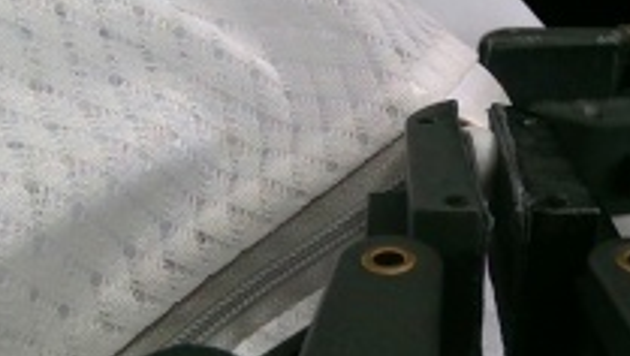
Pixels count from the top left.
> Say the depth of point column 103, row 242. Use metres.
The camera is 0.105 m from point column 103, row 242.
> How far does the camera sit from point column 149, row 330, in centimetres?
About 10.8 cm.
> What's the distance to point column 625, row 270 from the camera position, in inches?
Estimated at 2.6 in.
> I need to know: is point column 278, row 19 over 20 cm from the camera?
no
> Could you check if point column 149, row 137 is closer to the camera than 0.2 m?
yes
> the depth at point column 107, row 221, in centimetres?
Point column 107, row 221 sits about 10.6 cm away.
